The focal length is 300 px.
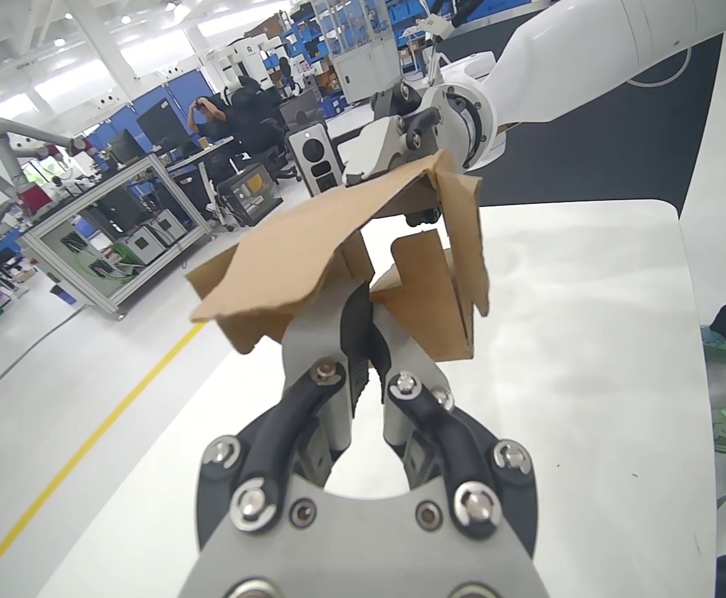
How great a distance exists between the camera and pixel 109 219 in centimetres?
270.2

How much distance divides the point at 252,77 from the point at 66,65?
3554 mm

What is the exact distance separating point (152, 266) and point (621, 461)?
3.112 meters

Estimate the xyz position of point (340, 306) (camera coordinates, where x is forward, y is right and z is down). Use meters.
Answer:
(0.105, -0.008, 0.003)

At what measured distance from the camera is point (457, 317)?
0.128 meters

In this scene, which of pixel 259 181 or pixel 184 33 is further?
pixel 184 33

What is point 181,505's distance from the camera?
338mm

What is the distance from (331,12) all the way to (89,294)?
560.0cm

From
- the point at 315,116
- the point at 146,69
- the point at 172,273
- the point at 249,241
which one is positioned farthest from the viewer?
the point at 146,69

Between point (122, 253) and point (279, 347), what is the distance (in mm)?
2891

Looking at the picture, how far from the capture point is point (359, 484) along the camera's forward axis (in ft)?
0.926

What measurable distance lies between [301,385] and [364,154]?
4.79 inches

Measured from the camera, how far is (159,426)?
1.392 meters

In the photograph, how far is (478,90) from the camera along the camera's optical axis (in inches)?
9.77

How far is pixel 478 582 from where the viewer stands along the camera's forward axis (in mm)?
46

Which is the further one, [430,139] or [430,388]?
[430,139]

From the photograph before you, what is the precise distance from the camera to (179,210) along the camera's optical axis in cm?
286.4

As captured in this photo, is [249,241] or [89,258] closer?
[249,241]

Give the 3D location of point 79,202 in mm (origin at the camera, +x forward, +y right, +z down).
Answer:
(2201, -2217, -758)

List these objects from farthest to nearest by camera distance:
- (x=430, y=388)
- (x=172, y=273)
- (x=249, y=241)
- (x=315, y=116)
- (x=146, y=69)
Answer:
1. (x=146, y=69)
2. (x=315, y=116)
3. (x=172, y=273)
4. (x=249, y=241)
5. (x=430, y=388)

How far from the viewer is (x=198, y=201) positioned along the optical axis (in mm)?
2944

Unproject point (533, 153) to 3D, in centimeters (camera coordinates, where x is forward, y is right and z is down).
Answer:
(92.6, 54.5, -46.3)

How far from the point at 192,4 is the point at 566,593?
8.123 m
